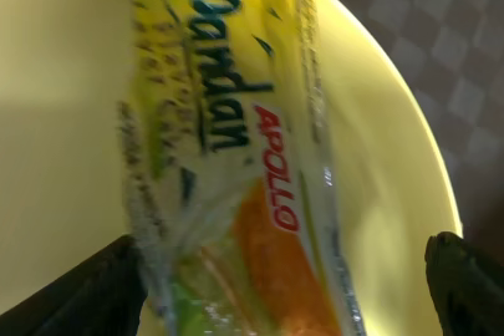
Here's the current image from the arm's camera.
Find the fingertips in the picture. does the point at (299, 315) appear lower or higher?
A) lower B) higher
A
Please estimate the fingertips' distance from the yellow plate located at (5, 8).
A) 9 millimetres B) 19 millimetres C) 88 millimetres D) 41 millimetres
C
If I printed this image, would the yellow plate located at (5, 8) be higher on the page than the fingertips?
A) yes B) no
A
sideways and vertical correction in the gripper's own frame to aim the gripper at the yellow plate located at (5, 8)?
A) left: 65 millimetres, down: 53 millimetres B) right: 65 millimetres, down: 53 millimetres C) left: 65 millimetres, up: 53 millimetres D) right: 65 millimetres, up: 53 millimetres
C
